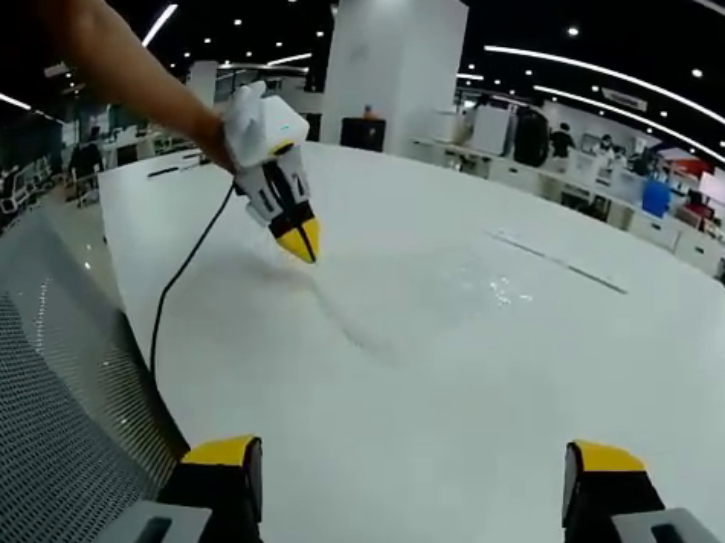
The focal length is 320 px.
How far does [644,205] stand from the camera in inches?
64.07

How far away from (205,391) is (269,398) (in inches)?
2.18

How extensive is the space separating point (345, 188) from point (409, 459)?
0.69 m

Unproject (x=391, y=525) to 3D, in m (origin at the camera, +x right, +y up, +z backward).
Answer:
(0.011, -0.149, -0.145)

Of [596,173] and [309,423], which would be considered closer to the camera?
[309,423]

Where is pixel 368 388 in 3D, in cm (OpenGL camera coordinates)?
(0.3, -9.3, -24.6)

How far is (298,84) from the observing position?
4.90m

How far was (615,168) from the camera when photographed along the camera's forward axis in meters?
1.79

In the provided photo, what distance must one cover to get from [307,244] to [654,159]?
18.803ft

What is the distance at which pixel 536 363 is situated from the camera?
0.28 meters

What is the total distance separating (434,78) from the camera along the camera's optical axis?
2.51m

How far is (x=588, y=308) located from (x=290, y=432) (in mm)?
416

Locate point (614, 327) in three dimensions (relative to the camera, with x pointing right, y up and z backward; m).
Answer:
(0.343, -0.076, -0.337)

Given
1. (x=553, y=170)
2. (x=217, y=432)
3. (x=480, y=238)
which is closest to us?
(x=217, y=432)

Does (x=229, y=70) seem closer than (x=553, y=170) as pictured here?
No

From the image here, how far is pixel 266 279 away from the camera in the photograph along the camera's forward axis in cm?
37.9

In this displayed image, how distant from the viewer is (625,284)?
46.0 centimetres

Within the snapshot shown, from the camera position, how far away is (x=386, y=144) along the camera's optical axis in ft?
8.54

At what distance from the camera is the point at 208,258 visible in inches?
16.40

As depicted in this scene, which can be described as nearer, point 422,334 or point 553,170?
point 422,334

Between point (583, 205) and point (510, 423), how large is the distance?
15.484ft

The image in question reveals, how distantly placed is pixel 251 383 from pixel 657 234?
2574 mm

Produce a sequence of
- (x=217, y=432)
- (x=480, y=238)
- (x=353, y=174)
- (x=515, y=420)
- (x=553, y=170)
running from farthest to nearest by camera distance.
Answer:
(x=553, y=170), (x=353, y=174), (x=480, y=238), (x=515, y=420), (x=217, y=432)
